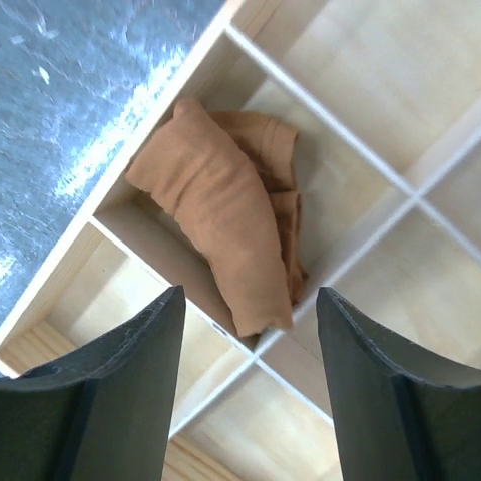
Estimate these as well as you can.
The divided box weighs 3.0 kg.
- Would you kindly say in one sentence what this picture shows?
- A brown folded cloth sits in one compartment of a light wooden divided box, with two dark gripper fingers in the foreground.
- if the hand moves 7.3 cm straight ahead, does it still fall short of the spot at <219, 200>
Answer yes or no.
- no
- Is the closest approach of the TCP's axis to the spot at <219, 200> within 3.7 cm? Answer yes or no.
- yes
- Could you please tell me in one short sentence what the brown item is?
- It is a folded piece of cloth.
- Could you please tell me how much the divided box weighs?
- 3.0 kg
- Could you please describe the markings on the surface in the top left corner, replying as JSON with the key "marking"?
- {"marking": "pale specks and streaks"}
